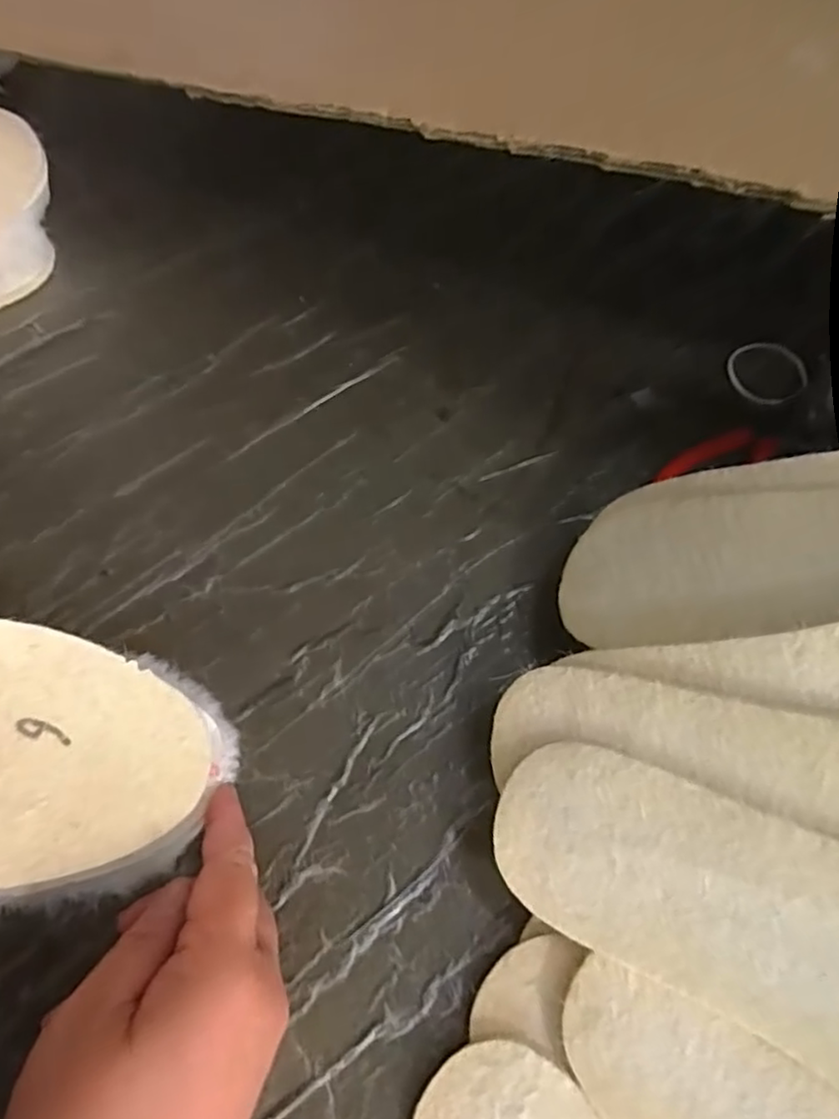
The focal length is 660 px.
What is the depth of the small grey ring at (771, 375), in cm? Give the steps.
Edge pixels: (725, 373), (807, 373)
Real size ≈ 4.5 cm
Size in the image = 807 − 725 = 82 px
Distance = focal length × real size / size in the image = 660 × 4.5 / 82 = 36.2 cm
